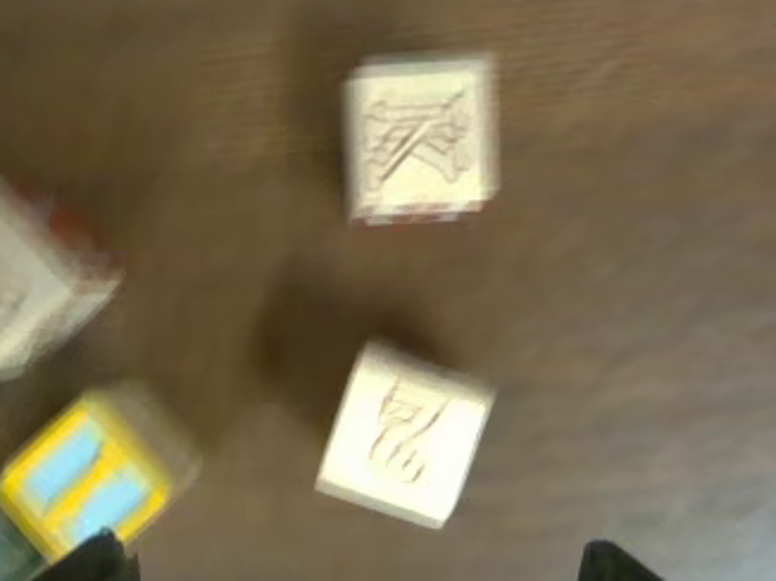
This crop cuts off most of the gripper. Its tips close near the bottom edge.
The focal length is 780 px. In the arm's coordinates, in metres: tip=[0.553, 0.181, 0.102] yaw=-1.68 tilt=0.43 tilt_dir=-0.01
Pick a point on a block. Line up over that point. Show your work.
Block: pixel (415, 408)
Where the gripper would land: (364, 455)
Gap right in the picture ~ 0.011 m
Gap up in the picture ~ 0.010 m
Picture right, in the arm's axes = (cos(yaw), sin(yaw)) = (cos(-1.68), sin(-1.68)) = (-0.109, -0.994)
Picture up, in the arm's axes = (-sin(yaw), cos(yaw)) = (0.994, -0.109)
Move = gap right * picture right + gap up * picture up = 0.011 * (-0.109, -0.994) + 0.010 * (0.994, -0.109) = (0.009, -0.012) m
New position = tip + move = (0.553, 0.181) + (0.009, -0.012) = (0.562, 0.169) m
Length of the move = sqrt(0.009**2 + (-0.012)**2) = 0.015 m
Lined up before moving (within 0.02 m)? 0.015 < 0.02, so yes
